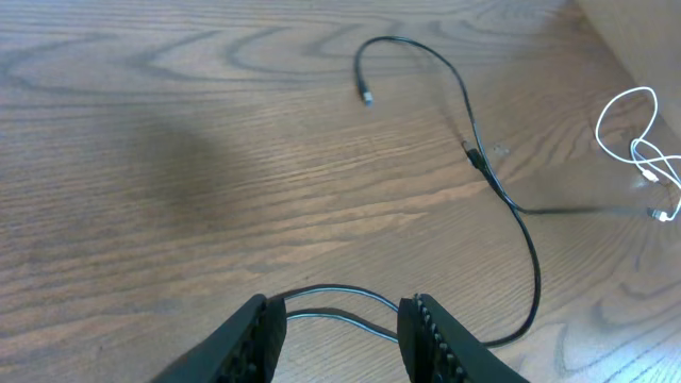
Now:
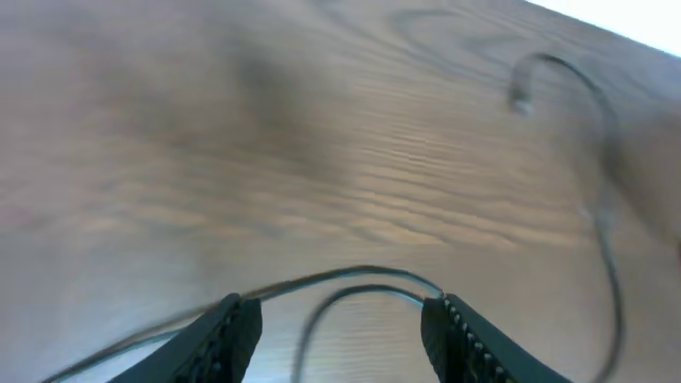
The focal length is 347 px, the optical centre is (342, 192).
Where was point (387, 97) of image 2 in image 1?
[242, 129]
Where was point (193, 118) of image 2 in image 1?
[35, 231]
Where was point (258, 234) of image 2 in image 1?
[150, 316]
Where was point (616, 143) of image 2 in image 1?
[476, 86]
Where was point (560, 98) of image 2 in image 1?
[411, 67]
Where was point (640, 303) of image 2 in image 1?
[546, 217]
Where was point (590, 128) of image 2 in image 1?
[447, 83]
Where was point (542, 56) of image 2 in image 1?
[377, 39]
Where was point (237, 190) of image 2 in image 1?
[113, 282]
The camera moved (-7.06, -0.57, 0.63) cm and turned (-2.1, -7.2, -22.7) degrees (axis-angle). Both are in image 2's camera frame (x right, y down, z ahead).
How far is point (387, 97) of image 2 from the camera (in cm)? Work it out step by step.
In image 1: (242, 129)
Lens distortion: small
With the camera's turn undone = (242, 129) rotated by (2.1, 7.2, 22.7) degrees = (320, 93)
Shift in x = 320 - 387 = -67 px
Pixels from centre = 320 - 342 = -22 px
Depth = (focal length × move right - pixels from centre × move ahead) / shift = (347 × (-7.06) - (-22) × 0.63) / (-67) = (-2449.82 - (-13.86)) / (-67) = -2435.96 / (-67) = 36.4 cm
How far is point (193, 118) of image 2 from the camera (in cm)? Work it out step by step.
In image 1: (35, 231)
Lens distortion: small
With the camera's turn undone = (35, 231) rotated by (2.1, 7.2, 22.7) degrees = (114, 113)
Shift in x = 114 - 193 = -79 px
Pixels from centre = 114 - 342 = -228 px
Depth = (focal length × move right - pixels from centre × move ahead) / shift = (347 × (-7.06) - (-228) × 0.63) / (-79) = (-2449.82 - (-143.64)) / (-79) = -2306.18 / (-79) = 29.2 cm
